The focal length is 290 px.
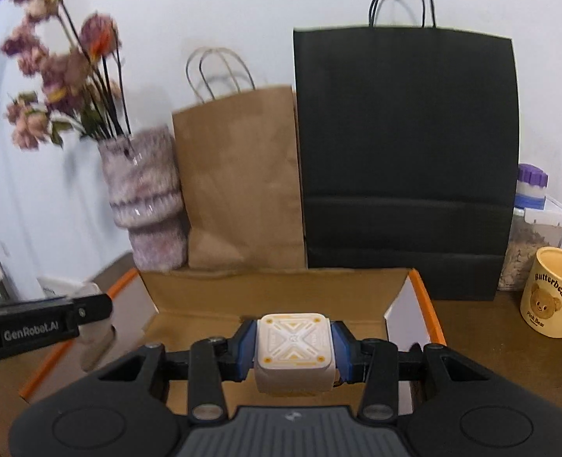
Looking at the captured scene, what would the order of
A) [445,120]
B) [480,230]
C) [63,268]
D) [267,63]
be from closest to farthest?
[445,120] → [480,230] → [267,63] → [63,268]

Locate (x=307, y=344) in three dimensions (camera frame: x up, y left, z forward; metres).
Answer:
(-0.049, -0.011, 0.117)

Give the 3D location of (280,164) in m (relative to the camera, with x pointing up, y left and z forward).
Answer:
(0.085, 0.001, 0.378)

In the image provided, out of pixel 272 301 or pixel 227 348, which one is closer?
pixel 227 348

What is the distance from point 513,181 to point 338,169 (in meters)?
0.204

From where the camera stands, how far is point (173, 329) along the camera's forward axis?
32.4cm

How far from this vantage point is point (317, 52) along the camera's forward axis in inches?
10.72

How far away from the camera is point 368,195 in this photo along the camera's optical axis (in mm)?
311

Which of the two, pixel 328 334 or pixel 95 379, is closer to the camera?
pixel 95 379

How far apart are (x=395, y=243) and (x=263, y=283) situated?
0.158 m

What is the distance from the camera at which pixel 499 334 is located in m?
0.239

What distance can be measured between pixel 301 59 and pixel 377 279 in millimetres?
249

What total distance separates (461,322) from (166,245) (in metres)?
0.448

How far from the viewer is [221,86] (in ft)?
1.378

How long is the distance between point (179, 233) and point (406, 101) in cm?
40.0

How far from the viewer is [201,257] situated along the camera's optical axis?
0.463 meters

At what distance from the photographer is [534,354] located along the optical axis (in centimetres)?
19.7

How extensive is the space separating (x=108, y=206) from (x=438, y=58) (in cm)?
68.6

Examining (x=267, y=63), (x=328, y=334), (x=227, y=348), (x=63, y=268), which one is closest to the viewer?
(x=227, y=348)

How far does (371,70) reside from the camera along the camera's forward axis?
26.2 cm

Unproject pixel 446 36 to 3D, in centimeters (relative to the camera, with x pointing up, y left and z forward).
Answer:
(20.9, -16.8, 21.8)

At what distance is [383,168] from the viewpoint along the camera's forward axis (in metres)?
0.295

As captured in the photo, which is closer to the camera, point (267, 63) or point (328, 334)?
point (328, 334)
